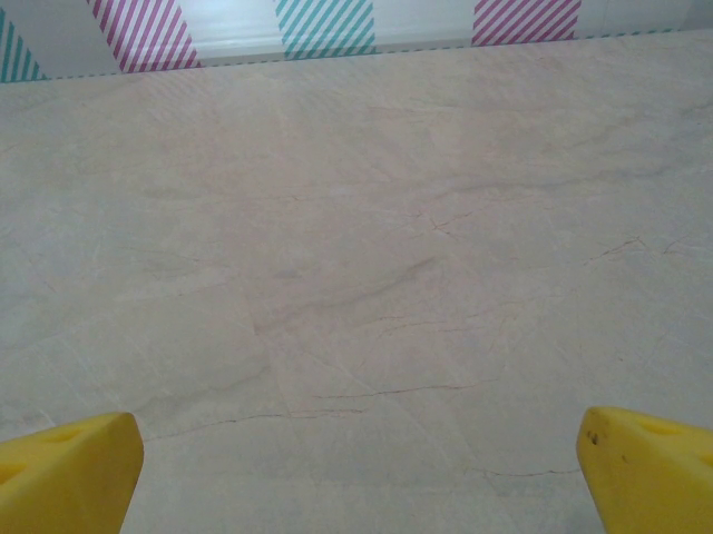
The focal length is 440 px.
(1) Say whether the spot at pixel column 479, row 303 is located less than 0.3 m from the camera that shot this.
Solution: Yes.
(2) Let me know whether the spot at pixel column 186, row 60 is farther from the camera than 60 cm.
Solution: No.
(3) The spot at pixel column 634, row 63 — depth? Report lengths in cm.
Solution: 33.0 cm from the camera.
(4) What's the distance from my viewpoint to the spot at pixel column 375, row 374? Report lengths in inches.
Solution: About 7.3 in from the camera.
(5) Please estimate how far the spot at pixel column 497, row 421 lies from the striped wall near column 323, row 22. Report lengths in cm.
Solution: Approximately 36.7 cm.
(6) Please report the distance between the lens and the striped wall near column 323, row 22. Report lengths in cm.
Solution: It's 39.0 cm away.
